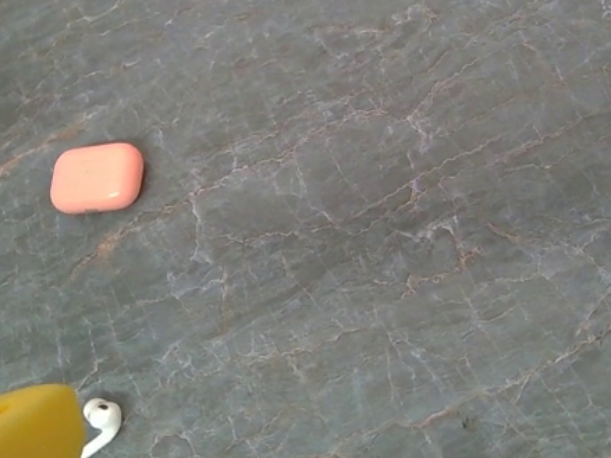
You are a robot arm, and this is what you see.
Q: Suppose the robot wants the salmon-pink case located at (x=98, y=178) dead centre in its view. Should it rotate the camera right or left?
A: left
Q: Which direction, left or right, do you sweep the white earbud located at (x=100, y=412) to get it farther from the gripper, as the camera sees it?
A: left
